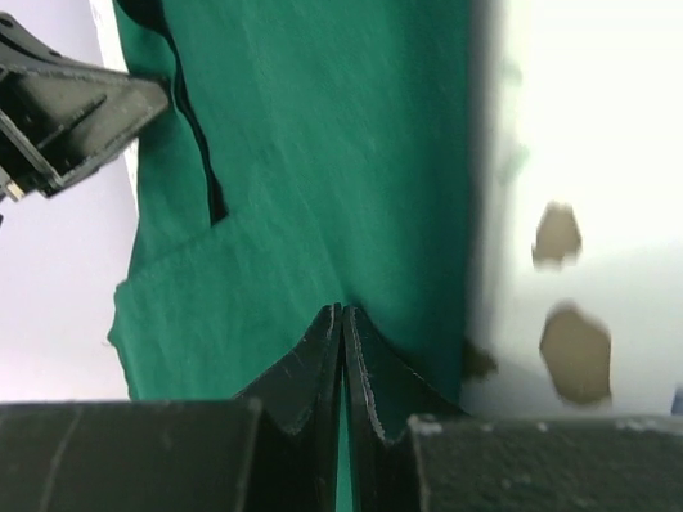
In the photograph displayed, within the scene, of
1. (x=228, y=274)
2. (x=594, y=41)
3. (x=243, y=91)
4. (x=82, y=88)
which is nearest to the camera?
(x=594, y=41)

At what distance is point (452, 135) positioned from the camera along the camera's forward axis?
99 mm

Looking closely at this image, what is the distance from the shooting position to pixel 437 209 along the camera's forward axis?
10.6 centimetres

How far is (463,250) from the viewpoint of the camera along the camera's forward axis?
0.349ft

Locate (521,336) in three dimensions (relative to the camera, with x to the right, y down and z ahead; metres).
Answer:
(0.034, 0.015, 0.094)

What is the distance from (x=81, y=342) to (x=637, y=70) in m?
0.860

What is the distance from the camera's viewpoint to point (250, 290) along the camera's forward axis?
22.1 cm

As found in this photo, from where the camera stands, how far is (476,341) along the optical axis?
10.7 cm

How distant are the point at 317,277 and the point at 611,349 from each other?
10.4 cm

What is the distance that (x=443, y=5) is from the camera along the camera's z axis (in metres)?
0.090

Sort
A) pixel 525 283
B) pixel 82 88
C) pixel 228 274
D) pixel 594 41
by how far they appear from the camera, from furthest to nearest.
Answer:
pixel 82 88, pixel 228 274, pixel 525 283, pixel 594 41

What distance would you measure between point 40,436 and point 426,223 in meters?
0.086

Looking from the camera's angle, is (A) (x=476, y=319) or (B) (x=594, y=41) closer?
(B) (x=594, y=41)

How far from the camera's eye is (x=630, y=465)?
0.031m

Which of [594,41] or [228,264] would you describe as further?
[228,264]

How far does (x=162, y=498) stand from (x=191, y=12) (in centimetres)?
23.7

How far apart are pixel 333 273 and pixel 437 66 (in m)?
0.074

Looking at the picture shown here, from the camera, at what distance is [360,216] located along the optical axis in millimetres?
127

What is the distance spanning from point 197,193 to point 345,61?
0.557 ft

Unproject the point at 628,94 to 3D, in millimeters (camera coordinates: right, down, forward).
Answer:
(37, -21, 64)

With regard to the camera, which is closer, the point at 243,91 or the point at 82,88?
the point at 243,91

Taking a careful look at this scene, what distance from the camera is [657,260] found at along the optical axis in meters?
0.067

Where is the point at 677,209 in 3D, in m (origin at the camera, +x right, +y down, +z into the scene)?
(0.043, -0.006, 0.063)
